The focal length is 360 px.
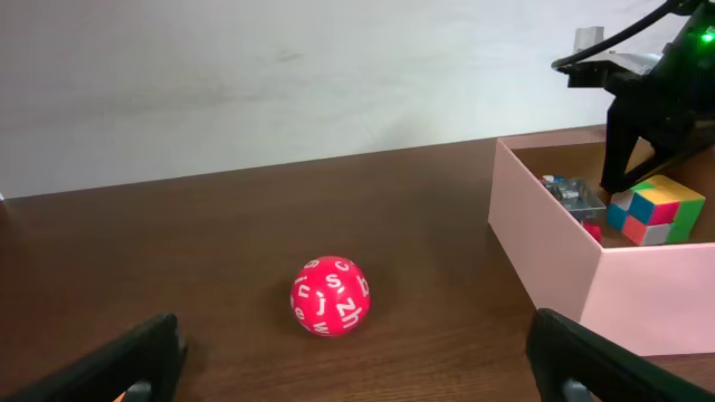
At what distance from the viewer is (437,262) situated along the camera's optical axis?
372mm

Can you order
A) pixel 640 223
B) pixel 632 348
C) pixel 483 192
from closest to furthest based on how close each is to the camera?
1. pixel 632 348
2. pixel 640 223
3. pixel 483 192

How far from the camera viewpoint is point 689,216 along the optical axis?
0.343 meters

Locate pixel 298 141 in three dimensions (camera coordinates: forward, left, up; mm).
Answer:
(615, 102, 103)

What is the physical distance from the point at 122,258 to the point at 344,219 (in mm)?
271

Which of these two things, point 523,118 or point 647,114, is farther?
point 523,118

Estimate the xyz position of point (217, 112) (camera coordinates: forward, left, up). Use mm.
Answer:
(578, 227, 144)

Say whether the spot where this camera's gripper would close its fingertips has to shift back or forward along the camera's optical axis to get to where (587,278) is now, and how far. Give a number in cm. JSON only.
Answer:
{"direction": "forward", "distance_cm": 13.2}

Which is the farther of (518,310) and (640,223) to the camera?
(640,223)

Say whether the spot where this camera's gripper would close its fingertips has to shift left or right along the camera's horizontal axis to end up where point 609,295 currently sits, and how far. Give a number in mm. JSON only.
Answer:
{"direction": "right", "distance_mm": 159}

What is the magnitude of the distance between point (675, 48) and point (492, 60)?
1.123 ft

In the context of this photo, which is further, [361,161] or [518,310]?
[361,161]

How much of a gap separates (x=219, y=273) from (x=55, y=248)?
0.828ft

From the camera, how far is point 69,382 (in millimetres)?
61

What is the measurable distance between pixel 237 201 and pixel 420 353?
35.4 cm

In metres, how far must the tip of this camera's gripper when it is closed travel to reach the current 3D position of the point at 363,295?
0.191

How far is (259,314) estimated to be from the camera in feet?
1.094

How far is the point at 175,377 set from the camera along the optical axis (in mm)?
93

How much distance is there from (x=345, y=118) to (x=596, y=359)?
0.564 m

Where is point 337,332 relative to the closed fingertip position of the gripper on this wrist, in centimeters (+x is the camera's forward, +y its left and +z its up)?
(18.4, 1.5, -6.6)

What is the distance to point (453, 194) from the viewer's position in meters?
0.485

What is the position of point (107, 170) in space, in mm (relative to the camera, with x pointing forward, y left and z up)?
(608, 425, 54)

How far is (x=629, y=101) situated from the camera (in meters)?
0.286

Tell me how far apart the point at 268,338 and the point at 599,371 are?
281 millimetres

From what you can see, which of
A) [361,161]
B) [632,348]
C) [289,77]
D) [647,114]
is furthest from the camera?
[361,161]

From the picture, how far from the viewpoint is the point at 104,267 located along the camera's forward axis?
16.51 inches

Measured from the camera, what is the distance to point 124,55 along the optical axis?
52.6 cm
